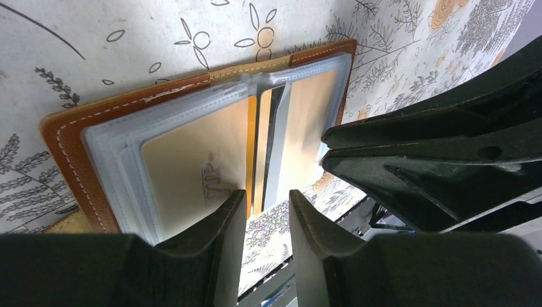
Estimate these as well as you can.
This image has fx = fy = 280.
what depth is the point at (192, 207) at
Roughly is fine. about 5in
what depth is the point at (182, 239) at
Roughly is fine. about 3in
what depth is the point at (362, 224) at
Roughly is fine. about 17in
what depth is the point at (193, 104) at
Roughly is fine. about 4in
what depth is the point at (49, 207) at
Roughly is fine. about 4in
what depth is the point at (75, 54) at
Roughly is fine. about 3in
